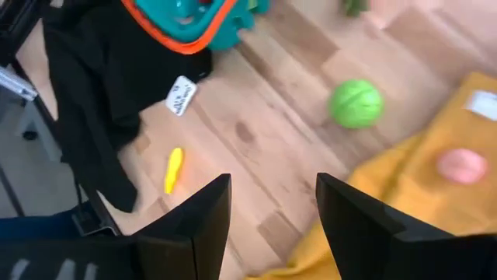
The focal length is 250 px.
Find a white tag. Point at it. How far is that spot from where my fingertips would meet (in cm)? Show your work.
Where the fingertips would meet: at (278, 183), depth ≈ 10.9 cm
White tag: at (182, 92), depth ≈ 35.5 cm
Forward = object depth − fingertip depth = 35.5 − 10.9 = 24.6 cm
Right of the fingertips ≈ -11.2 cm
Down from the fingertips ≈ -8.5 cm
Total distance = √(forward² + right² + down²) = √(24.6² + (-11.2)² + (-8.5)²) = 28.3 cm
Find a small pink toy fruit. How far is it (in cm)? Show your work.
Location: (461, 166)
Opposite edges: (457, 181), (467, 149)
Size in pixels = √((467 − 457)² + (181 − 149)²) = 34 px
Physical size ≈ 2.9 cm
Distance = focal length × physical size / size in pixels = 250 × 2.9 / 34 = 21.3 cm
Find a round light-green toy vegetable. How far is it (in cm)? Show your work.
Location: (356, 102)
Opposite edges: (329, 104), (383, 104)
Size in pixels = 383 − 329 = 54 px
Physical size ≈ 5.1 cm
Distance = focal length × physical size / size in pixels = 250 × 5.1 / 54 = 23.6 cm
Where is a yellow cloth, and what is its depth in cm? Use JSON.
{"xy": [397, 177], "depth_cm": 24.8}
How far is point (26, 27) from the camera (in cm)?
46.6
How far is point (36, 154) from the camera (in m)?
1.680
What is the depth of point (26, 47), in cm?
47.5
